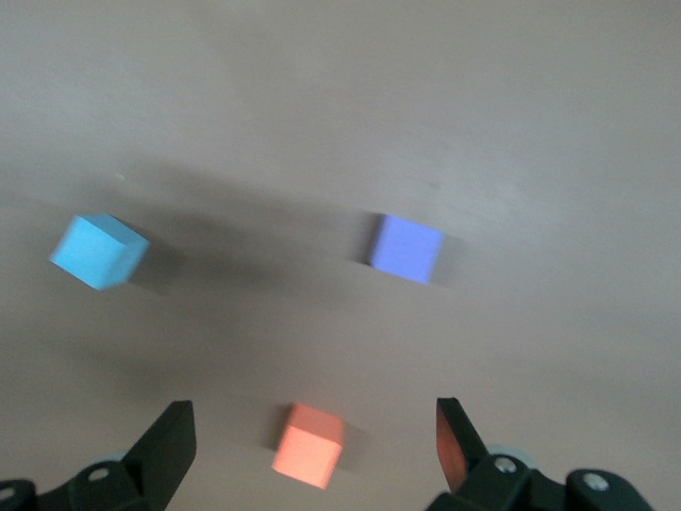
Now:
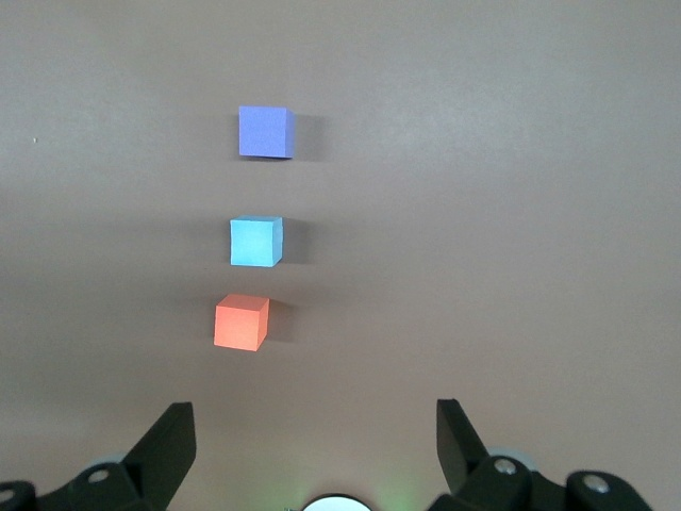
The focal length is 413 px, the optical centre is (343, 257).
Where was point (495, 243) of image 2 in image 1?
[606, 415]
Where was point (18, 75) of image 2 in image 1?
[126, 102]
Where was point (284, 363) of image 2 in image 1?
[336, 493]
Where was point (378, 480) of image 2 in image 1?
out of view
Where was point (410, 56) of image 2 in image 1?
[572, 202]
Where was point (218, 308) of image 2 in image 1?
[292, 428]
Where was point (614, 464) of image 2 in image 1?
out of view
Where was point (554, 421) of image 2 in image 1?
out of view
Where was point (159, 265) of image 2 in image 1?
[223, 352]
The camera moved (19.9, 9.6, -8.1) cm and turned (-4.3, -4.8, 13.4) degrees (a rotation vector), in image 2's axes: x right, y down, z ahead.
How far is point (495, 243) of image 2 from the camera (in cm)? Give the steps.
In image 1: (606, 415)
Lens distortion: small
Without the rotation = (606, 415) rotated by (4.3, 4.8, -13.4) degrees = (679, 318)
Parallax in x = 679 - 495 = 184 px
Pixels from centre = 679 - 343 = 336 px
Depth = (focal length * move right - pixels from centre * move ahead) / parallax = (413 * 19.9 - 336 * (-8.1)) / 184 = (8218.7 - (-2721.6)) / 184 = 10940.3 / 184 = 59.5 cm
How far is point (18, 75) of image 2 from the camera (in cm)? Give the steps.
In image 1: (126, 102)
Lens distortion: small
Without the rotation = (126, 102) rotated by (4.3, 4.8, -13.4) degrees = (131, 124)
Parallax in x = 131 - 18 = 113 px
Pixels from centre = 131 - 343 = -212 px
Depth = (focal length * move right - pixels from centre * move ahead) / parallax = (413 * 19.9 - (-212) * (-8.1)) / 113 = (8218.7 - 1717.2) / 113 = 6501.5 / 113 = 57.5 cm
